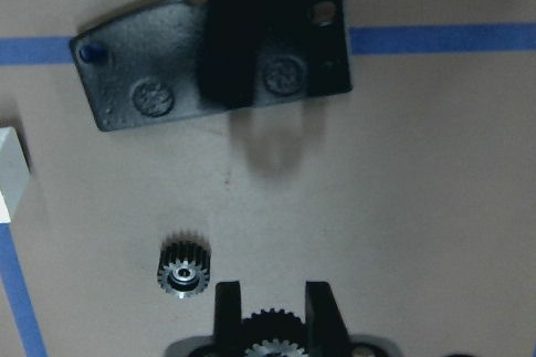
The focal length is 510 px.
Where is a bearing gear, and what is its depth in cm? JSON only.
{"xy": [184, 262], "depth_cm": 20.3}
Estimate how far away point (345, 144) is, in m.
0.191
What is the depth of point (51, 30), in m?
0.169
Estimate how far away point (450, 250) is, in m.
0.215
